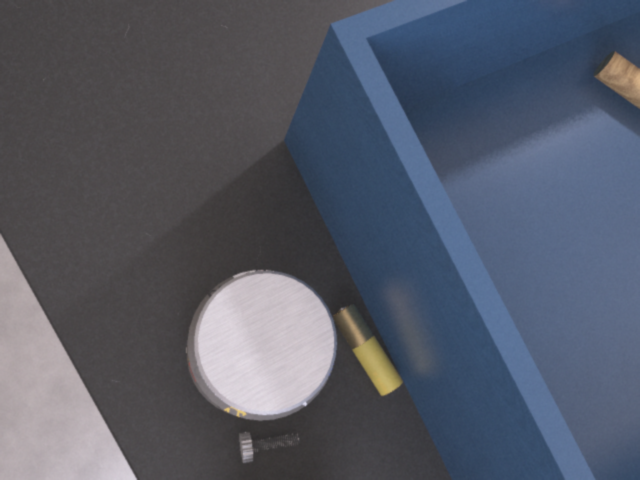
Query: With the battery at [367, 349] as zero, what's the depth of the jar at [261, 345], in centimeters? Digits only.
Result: -9.0
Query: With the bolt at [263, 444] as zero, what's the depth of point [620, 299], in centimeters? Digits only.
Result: 8.5
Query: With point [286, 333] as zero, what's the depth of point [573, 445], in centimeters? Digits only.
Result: -6.0
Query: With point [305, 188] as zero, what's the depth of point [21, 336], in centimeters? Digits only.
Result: 80.3
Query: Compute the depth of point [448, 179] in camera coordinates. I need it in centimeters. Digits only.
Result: 53.8
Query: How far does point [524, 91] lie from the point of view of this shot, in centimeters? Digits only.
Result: 56.8
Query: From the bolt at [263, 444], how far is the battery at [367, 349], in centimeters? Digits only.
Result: 9.4
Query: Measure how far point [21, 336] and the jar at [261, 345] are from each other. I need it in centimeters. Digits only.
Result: 107.8
